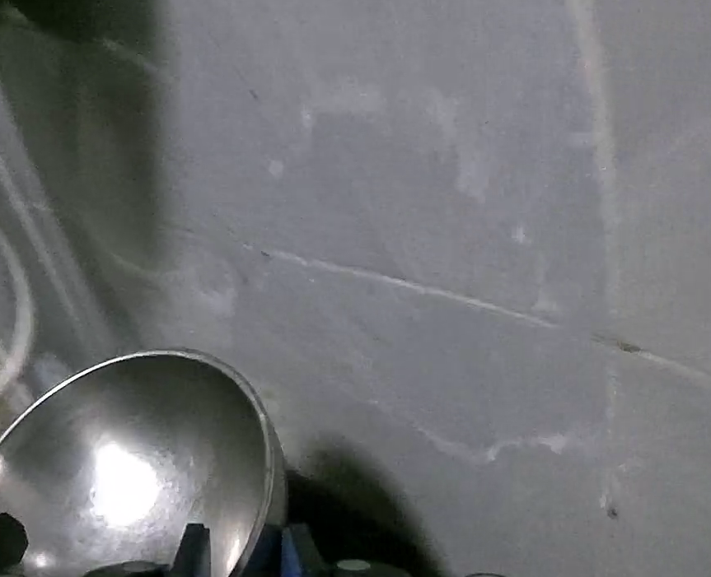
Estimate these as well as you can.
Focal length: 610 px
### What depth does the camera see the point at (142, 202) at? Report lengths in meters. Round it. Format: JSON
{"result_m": 0.33}

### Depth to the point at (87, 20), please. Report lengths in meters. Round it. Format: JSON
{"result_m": 0.26}

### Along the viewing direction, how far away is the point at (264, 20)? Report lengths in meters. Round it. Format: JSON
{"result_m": 0.18}

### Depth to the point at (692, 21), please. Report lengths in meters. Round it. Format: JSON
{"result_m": 0.09}

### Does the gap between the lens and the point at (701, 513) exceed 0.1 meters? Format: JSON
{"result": true}

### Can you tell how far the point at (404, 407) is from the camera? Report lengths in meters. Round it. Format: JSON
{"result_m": 0.24}

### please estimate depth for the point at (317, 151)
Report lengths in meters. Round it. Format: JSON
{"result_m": 0.20}

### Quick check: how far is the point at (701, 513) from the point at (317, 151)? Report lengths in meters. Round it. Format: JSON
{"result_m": 0.16}

